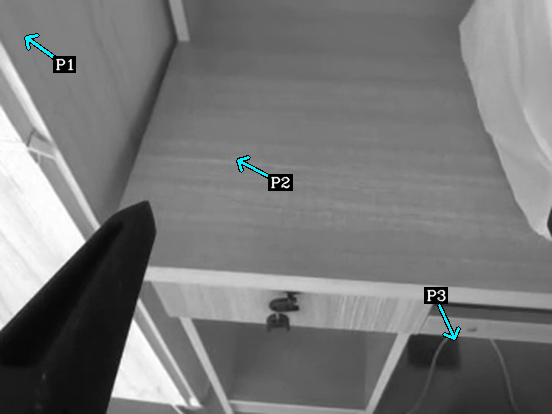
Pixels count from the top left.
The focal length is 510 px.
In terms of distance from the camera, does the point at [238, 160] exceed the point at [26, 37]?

yes

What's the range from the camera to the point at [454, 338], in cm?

109.7

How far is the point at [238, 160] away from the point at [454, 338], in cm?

79.0

